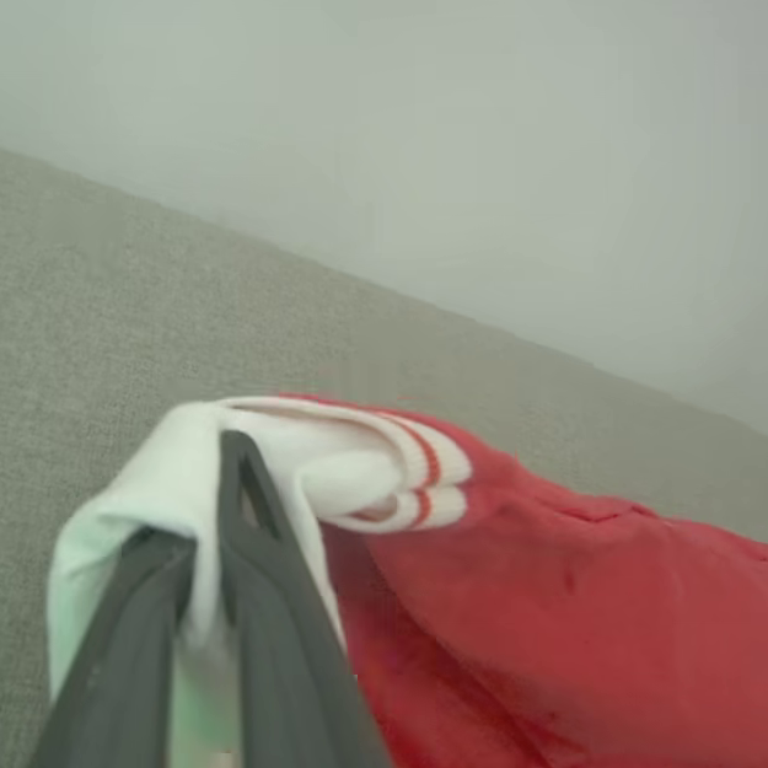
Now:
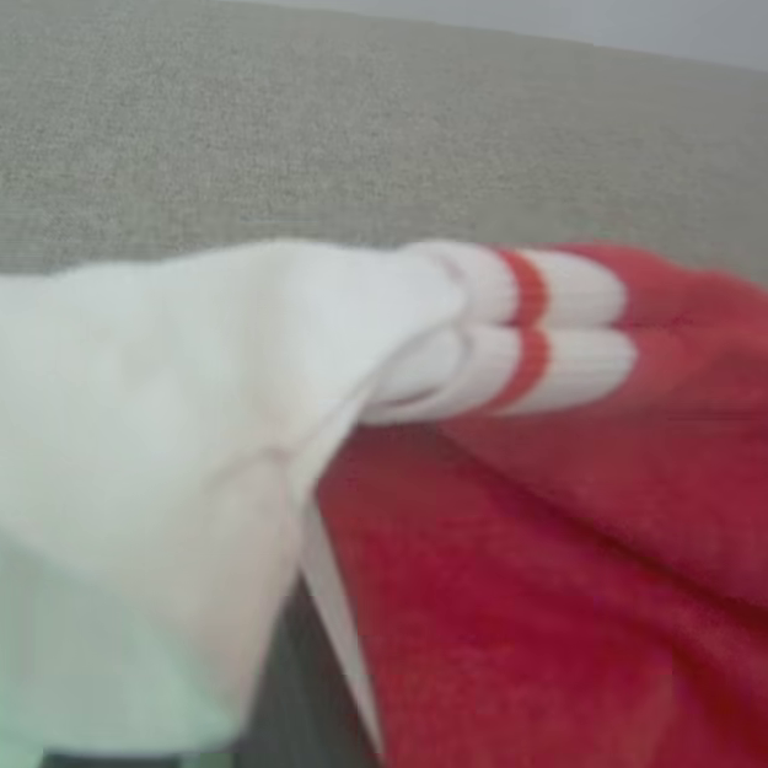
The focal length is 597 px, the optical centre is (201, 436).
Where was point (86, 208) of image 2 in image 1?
[10, 342]
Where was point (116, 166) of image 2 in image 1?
[34, 316]
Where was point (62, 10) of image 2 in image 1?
[6, 181]
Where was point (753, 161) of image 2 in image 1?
[446, 389]
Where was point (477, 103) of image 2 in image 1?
[283, 319]
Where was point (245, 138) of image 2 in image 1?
[126, 314]
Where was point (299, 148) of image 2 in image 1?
[161, 328]
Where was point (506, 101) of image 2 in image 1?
[302, 321]
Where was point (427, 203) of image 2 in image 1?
[237, 382]
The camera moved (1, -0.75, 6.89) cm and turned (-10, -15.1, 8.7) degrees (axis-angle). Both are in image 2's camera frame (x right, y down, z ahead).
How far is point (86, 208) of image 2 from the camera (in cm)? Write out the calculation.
Match in image 1: (10, 342)
Lens distortion: small
Without the rotation = (10, 342) rotated by (10, 15.1, -8.7) degrees = (150, 257)
Parallax in x = 150 − 86 = 64 px
Pixels from centre = 150 − 201 = -51 px
Depth = (focal length × move right − pixels from centre × move ahead) / parallax = (597 × 1 − (-51) × 6.89) / 64 = (597 − (-351.39)) / 64 = 948.39 / 64 = 14.8 cm
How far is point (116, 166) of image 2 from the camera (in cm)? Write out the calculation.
Match in image 1: (34, 316)
Lens distortion: small
Without the rotation = (34, 316) rotated by (10, 15.1, -8.7) degrees = (167, 225)
Parallax in y = 225 − 166 = 59 px
Pixels from centre = 225 − 436 = -211 px
Depth = (focal length × move down − pixels from centre × move ahead) / parallax = (597 × (-0.75) − (-211) × 6.89) / 59 = (-447.75 − (-1453.79)) / 59 = 1006.04 / 59 = 17.1 cm
